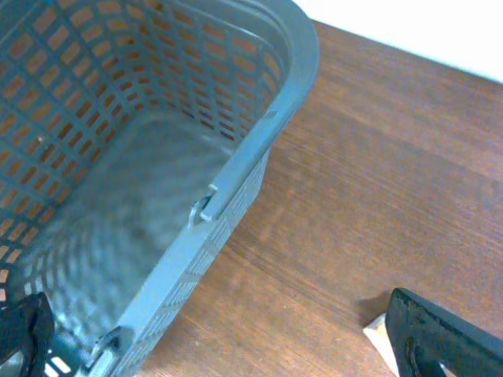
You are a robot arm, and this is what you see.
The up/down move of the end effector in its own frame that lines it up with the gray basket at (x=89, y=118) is 45 millimeters down.
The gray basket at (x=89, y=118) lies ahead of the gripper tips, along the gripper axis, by 387 millimeters.
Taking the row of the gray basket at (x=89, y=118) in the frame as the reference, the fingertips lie below it.
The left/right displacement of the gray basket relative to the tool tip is 181 millimeters to the left.
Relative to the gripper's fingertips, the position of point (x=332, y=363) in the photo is lower.
